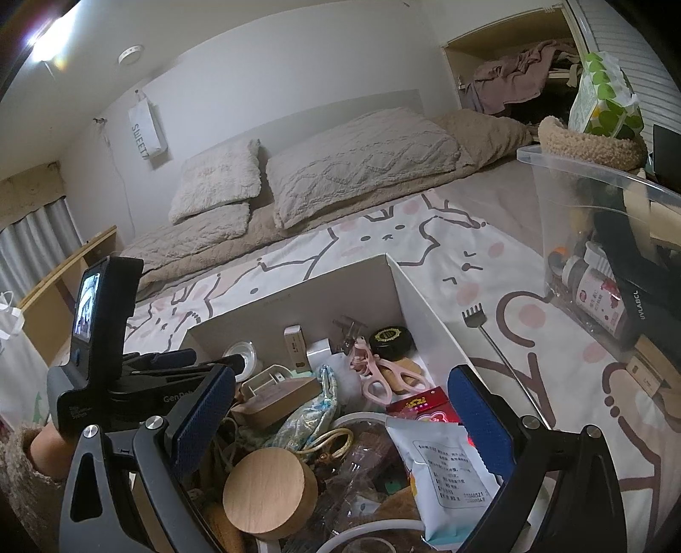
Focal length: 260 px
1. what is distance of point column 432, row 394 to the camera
Approximately 0.216 m.
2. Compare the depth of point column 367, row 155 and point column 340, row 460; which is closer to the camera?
Point column 340, row 460.
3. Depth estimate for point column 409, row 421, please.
Approximately 0.148 m.
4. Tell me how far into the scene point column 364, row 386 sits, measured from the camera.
Approximately 0.219 m.
